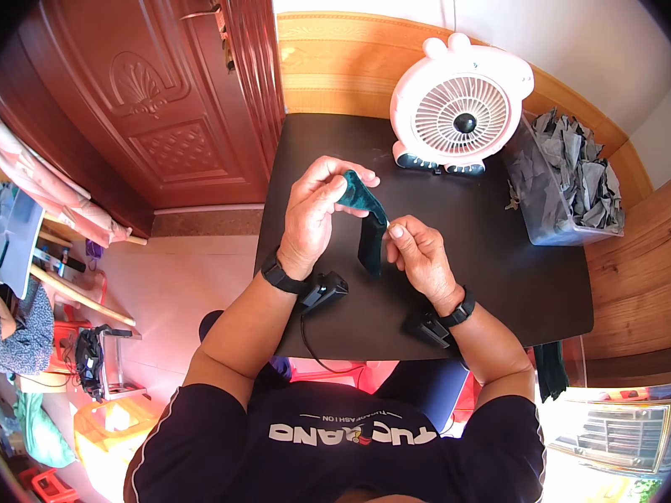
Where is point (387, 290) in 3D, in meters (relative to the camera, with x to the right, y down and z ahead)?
(0.085, 0.063, 0.410)

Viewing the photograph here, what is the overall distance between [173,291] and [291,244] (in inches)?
42.91

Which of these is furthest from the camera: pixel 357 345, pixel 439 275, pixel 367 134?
pixel 367 134

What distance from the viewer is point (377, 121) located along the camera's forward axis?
0.524 m

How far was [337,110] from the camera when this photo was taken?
514mm

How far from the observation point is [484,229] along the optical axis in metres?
0.479

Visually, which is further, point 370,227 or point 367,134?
point 367,134

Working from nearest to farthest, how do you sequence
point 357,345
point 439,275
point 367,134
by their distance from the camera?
point 439,275
point 357,345
point 367,134

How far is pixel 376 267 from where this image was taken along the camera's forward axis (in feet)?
1.170

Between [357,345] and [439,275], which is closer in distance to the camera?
[439,275]

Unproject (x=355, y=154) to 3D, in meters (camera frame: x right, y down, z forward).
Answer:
(0.038, -0.188, 0.475)

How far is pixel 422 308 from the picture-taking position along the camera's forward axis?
399 mm

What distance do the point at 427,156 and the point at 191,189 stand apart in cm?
108.0

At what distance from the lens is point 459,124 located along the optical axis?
0.353 metres

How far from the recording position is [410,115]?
14.40 inches

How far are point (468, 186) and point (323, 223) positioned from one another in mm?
401

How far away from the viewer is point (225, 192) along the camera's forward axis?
1132 mm

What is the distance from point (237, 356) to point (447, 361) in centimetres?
34.3

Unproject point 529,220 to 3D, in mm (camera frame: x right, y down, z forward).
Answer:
(430, -72, 448)

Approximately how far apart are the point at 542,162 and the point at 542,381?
0.594 metres

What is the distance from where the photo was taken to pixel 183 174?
95.9cm

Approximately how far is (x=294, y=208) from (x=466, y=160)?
38.7 centimetres
